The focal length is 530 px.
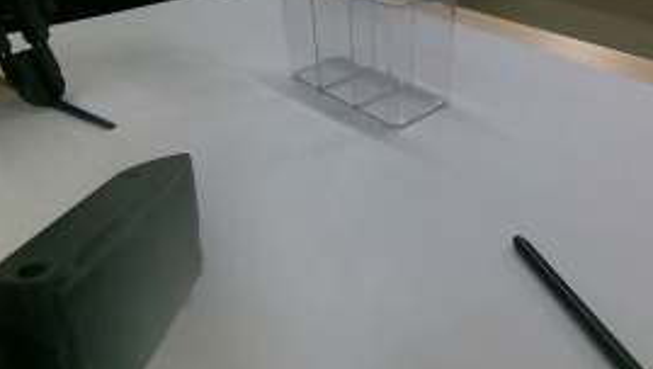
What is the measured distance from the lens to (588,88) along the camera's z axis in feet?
1.26

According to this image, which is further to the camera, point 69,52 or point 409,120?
point 69,52

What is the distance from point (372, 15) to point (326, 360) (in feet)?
0.68

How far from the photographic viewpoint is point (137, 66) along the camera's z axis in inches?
18.58

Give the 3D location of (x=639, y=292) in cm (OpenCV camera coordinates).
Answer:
(13.9, 4.8, 22.1)

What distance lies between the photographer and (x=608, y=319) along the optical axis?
8.39 inches

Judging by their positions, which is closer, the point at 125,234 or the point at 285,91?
the point at 125,234

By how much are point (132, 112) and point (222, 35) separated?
162 millimetres

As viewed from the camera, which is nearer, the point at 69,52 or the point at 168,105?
the point at 168,105

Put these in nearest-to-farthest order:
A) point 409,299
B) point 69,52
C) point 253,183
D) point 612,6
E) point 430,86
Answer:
point 409,299
point 253,183
point 430,86
point 69,52
point 612,6

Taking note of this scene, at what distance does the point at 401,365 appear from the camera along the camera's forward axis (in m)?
0.21

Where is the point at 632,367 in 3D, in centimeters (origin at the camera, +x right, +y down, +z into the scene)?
(11.3, 6.8, 18.7)

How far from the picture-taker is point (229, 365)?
0.711ft

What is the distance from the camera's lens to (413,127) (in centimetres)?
35.5

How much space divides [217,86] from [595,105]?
0.29m

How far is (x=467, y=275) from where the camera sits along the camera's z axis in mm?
241

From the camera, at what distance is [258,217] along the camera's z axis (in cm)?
28.9

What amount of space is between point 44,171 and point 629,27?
1.42 meters

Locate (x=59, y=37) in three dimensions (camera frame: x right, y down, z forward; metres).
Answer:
(-0.263, -0.147, 0.546)

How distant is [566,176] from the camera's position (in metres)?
0.30

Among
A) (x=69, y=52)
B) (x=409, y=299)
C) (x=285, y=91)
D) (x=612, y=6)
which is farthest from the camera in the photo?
(x=612, y=6)

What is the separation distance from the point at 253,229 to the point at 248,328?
0.210ft

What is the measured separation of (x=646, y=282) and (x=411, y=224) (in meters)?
0.11
